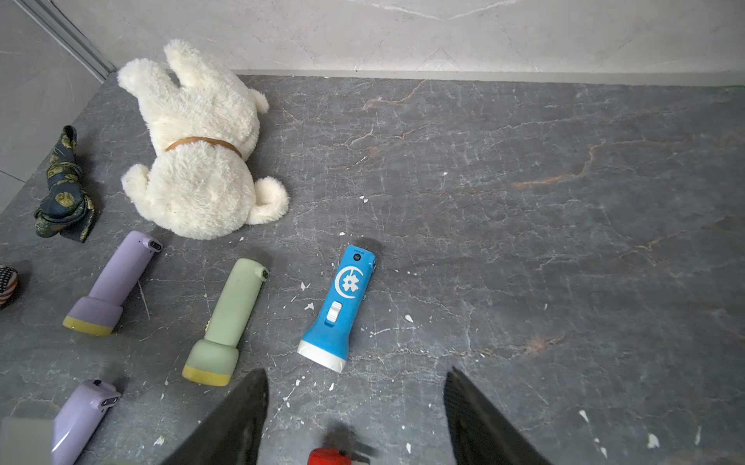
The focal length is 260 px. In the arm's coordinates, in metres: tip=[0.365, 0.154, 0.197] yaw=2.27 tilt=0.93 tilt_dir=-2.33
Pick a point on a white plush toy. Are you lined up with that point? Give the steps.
White plush toy: pixel (198, 194)
Where the gripper would land if lowered vertically: (388, 375)
Error right in the picture ≈ -0.190 m
Error up in the picture ≈ 0.160 m
Picture right, in the arm's axes = (cos(yaw), sin(yaw)) = (cos(2.27), sin(2.27)) = (-0.644, 0.765)
Picture up, in the arm's axes = (-sin(yaw), cos(yaw)) = (-0.765, -0.644)
Move = error right × picture right + error up × picture up = -0.190 × (-0.644, 0.765) + 0.160 × (-0.765, -0.644) = (0.000, -0.248) m
Goal = tip + move = (0.365, 0.154) + (0.000, -0.248) = (0.365, -0.094) m
Length of the move = √(0.000² + (-0.248)²) = 0.248 m
Lined up (within 0.02 m)? 0.248 ≥ 0.02, so no
